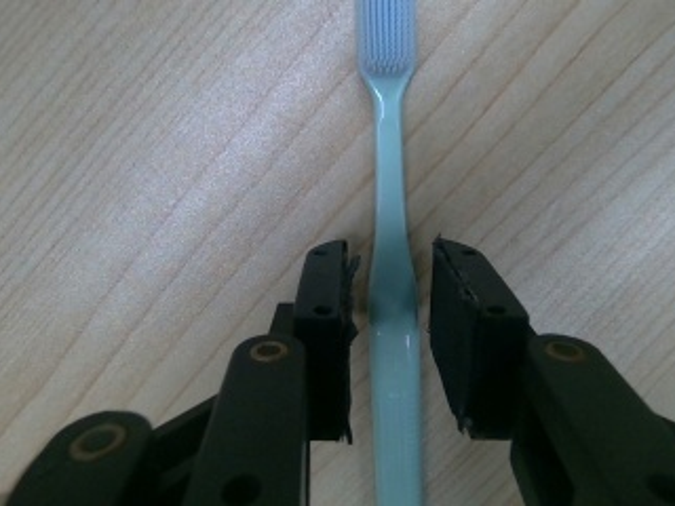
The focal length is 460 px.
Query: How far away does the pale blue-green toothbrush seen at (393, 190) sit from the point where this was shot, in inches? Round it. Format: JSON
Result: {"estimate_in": 4}
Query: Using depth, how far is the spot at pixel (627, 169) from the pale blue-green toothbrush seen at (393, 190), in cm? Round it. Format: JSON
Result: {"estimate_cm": 5}
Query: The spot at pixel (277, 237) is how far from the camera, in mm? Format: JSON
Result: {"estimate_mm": 113}
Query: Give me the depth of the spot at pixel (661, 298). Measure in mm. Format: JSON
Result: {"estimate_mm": 112}
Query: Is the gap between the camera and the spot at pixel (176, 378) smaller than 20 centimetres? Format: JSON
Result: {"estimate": true}
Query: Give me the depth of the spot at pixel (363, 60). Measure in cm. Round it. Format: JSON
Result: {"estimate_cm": 10}
